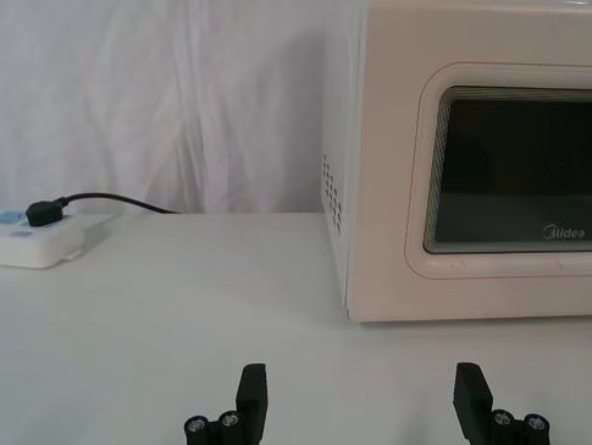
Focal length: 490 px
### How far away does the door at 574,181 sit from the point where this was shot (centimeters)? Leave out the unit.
34.6

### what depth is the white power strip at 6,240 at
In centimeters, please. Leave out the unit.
48.9

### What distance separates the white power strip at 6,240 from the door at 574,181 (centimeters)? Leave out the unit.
51.0

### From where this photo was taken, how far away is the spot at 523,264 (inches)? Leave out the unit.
14.5

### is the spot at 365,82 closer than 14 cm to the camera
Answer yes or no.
No

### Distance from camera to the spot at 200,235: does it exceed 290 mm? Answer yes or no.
Yes

